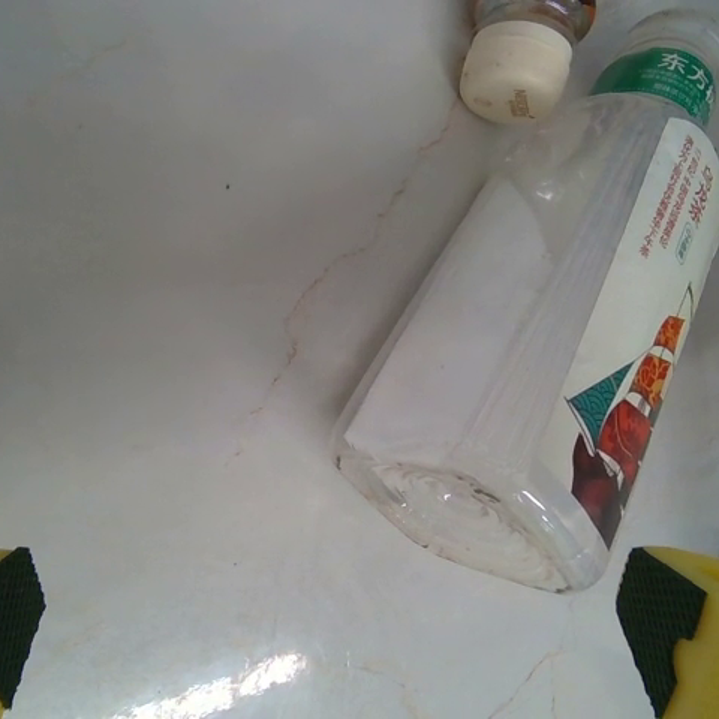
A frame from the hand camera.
What lateral and vertical jog brings the TCP onto the line toward the bottle at pixel <539, 375> in centimeters? Positive means right and up. -> [4.4, 1.6]
How far must the end effector move forward until its tips are level with the bottle at pixel <539, 375> in centimeters? -> 3.9
